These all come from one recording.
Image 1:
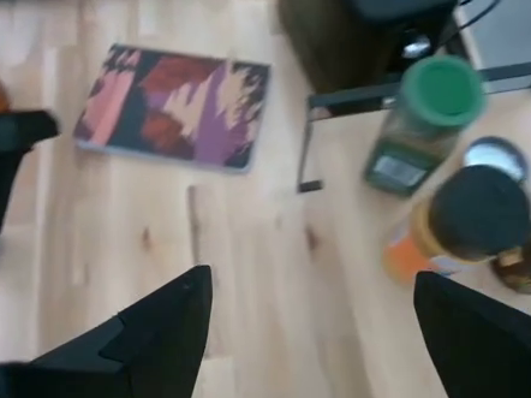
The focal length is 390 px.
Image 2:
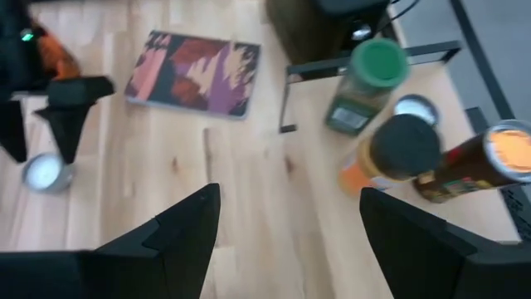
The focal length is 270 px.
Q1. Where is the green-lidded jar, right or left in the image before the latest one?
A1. right

